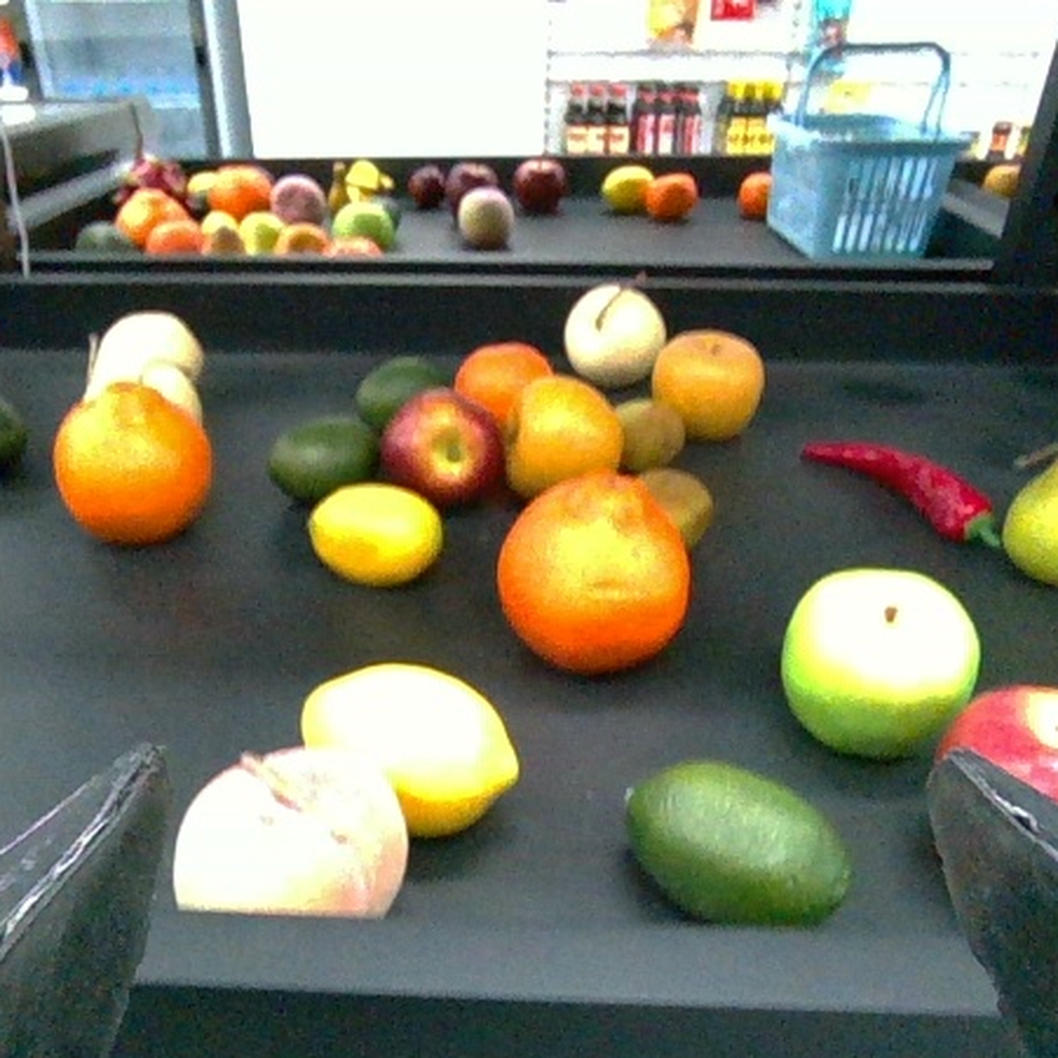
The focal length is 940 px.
the lemon camera depth	551 mm
depth of the peach	306 mm
the lemon - width	83 mm
camera-to-large pitted orange distance	457 mm
